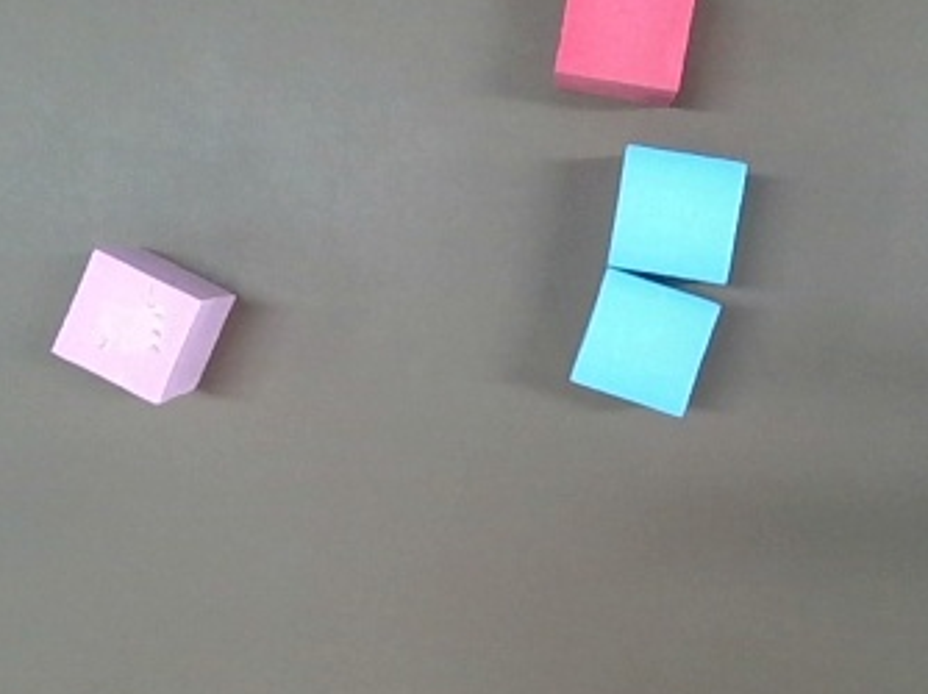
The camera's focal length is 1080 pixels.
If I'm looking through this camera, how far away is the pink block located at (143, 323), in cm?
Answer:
55.3 cm
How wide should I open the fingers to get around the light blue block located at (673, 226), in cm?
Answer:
5.9 cm
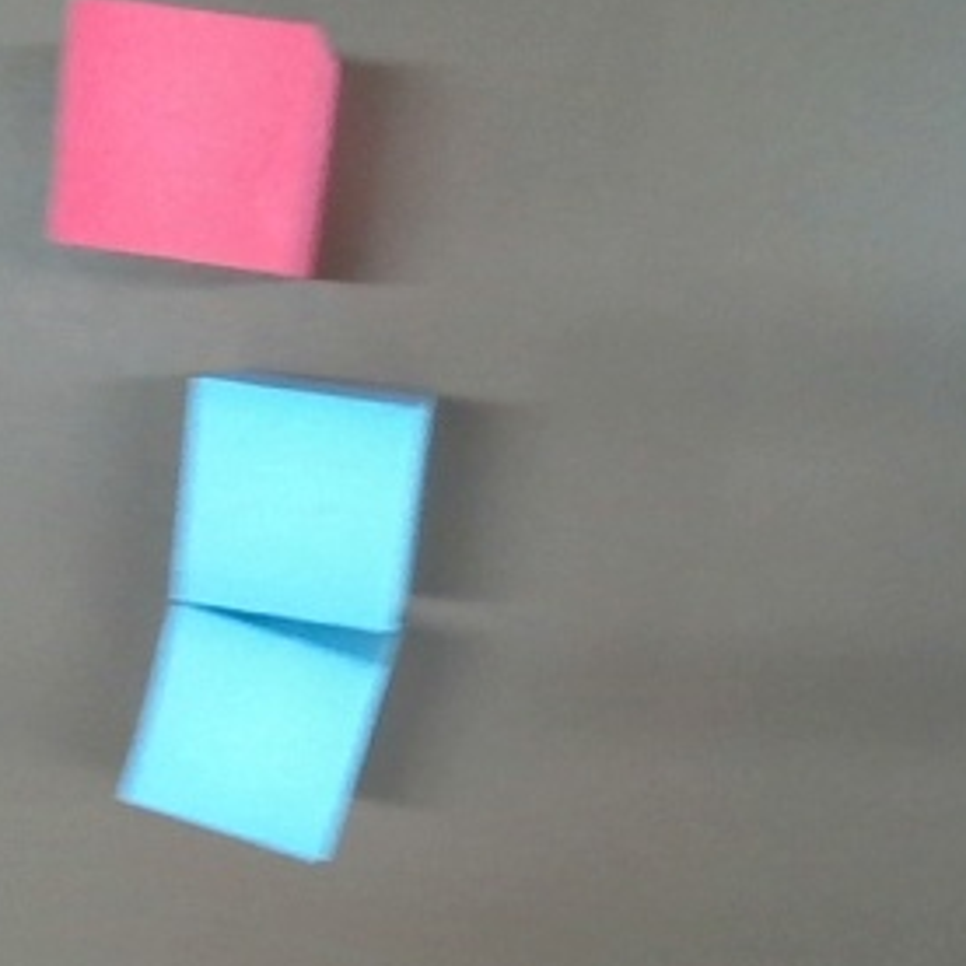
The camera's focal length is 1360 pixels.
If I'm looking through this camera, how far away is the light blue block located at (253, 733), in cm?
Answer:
37.8 cm
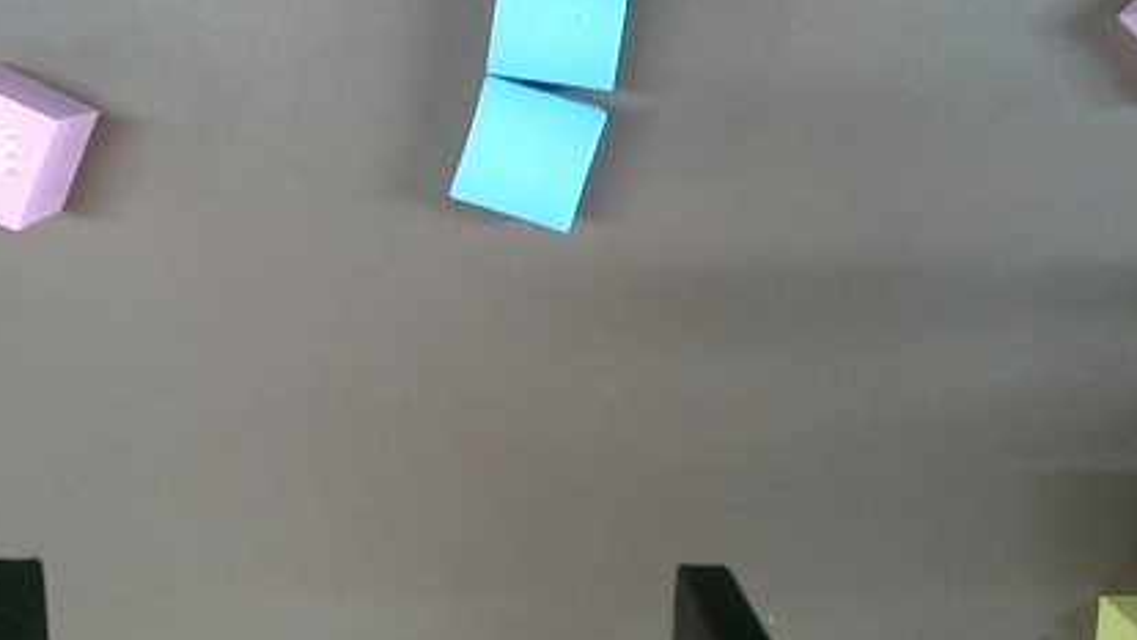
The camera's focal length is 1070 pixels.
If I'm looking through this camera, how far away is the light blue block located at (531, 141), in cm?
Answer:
50.2 cm
